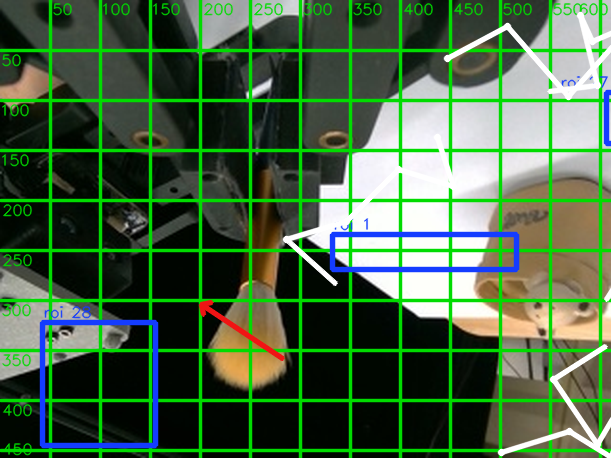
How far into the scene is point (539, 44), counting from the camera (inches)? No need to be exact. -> 8
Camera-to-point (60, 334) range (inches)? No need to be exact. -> 6
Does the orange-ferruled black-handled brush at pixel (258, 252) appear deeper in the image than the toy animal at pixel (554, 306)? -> No.
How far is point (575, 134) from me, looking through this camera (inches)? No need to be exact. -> 9
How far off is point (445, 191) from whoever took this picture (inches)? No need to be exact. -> 13
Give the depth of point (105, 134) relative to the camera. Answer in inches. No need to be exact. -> 6
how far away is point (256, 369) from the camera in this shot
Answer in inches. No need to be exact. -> 3
